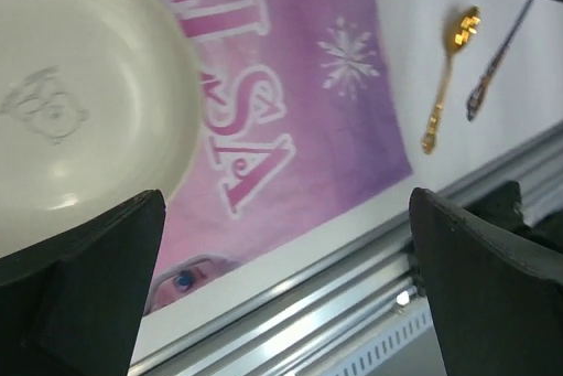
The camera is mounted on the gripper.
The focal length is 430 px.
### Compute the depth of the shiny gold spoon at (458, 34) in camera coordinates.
0.462m

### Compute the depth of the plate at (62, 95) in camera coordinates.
0.284m

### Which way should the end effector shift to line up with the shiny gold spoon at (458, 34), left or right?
right

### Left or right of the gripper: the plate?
left

